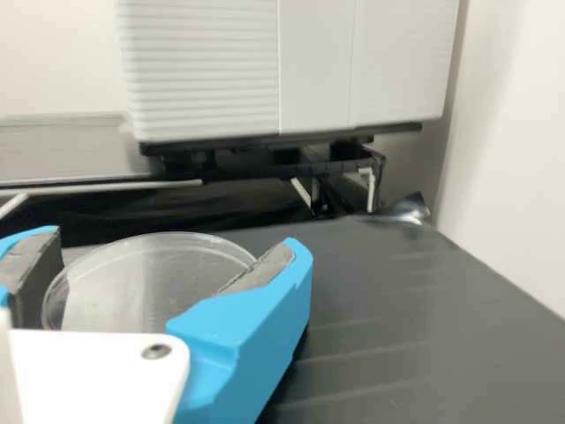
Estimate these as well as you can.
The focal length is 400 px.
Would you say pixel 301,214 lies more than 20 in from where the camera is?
yes
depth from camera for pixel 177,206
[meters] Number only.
0.820
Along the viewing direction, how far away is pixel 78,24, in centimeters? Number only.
96.1
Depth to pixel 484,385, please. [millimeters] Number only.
142
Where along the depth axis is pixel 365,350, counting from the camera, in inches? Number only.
6.2
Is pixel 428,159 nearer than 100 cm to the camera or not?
yes
